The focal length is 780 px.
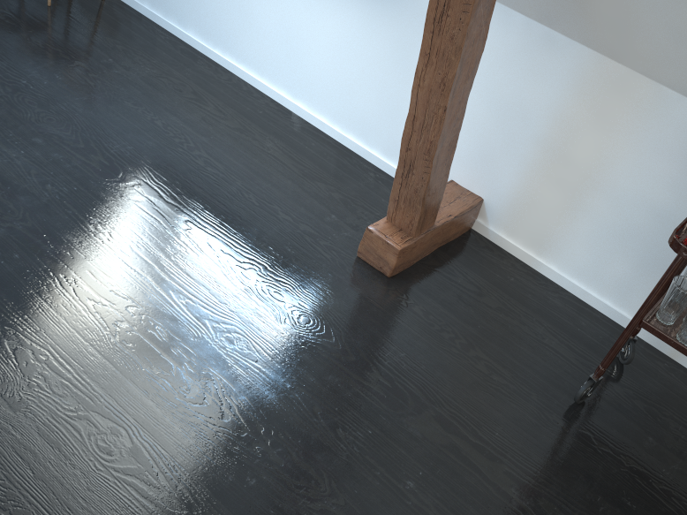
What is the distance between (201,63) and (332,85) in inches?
32.3

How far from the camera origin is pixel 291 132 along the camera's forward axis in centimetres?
376

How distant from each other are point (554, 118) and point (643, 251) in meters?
0.62

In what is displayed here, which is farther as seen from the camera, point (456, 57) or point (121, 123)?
point (121, 123)

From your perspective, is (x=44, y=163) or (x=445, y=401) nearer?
(x=445, y=401)

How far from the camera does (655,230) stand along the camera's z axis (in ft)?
9.60

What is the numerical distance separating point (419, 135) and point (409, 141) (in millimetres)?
61

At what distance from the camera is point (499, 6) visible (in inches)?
118

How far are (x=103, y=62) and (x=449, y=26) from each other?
6.87ft

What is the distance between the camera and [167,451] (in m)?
2.23

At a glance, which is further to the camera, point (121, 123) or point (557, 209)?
point (121, 123)

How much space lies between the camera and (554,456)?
2527 millimetres

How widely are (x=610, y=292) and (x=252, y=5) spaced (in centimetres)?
219

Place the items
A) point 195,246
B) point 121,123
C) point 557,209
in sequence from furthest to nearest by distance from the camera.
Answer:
point 121,123 > point 557,209 > point 195,246

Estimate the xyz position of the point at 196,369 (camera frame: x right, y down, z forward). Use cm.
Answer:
(-46, 35, 248)

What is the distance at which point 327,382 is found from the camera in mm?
2562

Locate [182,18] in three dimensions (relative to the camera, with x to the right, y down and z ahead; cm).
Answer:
(-86, -128, 422)

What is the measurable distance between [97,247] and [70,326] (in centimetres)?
40

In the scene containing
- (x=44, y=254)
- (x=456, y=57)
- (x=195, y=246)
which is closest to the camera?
(x=456, y=57)

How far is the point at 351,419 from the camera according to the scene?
8.08 ft

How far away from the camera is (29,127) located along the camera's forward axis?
10.8ft

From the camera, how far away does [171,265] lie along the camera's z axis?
2.83 metres

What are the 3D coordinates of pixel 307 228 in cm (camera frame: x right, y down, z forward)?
(-14, -12, 319)
